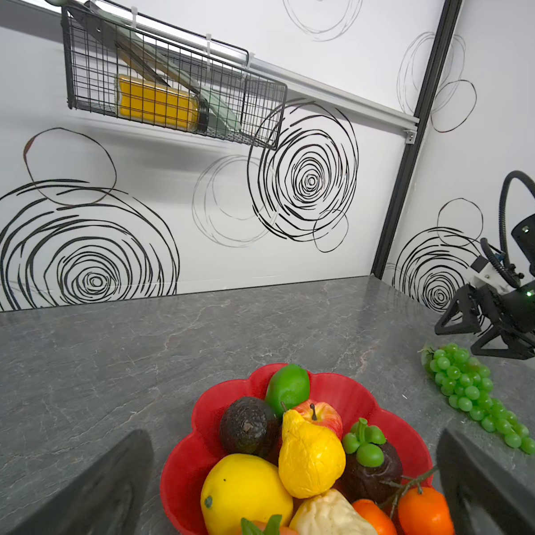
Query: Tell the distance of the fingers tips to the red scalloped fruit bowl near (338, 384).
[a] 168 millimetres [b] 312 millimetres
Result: b
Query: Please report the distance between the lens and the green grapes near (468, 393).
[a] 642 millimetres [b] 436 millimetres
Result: b
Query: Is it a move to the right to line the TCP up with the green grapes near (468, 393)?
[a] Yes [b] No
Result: a
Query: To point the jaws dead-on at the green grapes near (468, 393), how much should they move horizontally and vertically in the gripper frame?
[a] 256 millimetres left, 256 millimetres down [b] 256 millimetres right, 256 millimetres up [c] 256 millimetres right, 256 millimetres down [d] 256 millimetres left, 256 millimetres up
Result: c
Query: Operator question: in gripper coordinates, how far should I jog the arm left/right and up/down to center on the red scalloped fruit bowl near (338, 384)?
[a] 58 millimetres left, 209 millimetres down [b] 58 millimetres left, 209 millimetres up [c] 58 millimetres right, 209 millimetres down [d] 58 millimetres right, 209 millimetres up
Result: c
